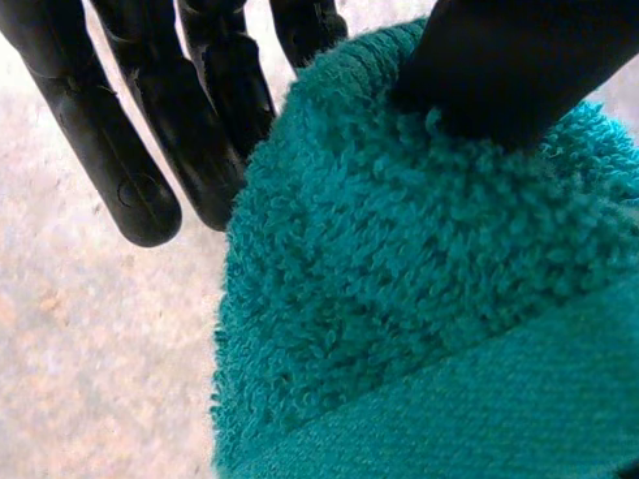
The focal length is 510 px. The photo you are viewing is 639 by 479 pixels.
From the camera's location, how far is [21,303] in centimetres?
64.1

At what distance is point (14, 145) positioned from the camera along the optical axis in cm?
64.3

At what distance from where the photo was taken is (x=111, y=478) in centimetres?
67.5

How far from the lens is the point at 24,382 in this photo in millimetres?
639

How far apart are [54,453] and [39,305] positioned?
19.7 cm

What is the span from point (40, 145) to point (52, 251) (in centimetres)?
14.4

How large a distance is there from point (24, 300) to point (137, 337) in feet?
0.506

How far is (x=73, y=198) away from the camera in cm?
66.9

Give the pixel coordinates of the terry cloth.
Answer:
(428, 349)

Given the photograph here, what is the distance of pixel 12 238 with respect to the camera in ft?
2.095

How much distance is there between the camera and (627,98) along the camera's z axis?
97.5 centimetres

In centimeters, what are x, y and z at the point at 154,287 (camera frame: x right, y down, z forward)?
(-23.3, 6.7, 70.6)

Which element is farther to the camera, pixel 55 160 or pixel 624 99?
pixel 624 99

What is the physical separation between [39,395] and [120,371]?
10.4 cm

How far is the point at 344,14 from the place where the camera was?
2.751 ft

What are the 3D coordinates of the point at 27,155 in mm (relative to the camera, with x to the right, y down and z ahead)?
(-386, -111, 648)
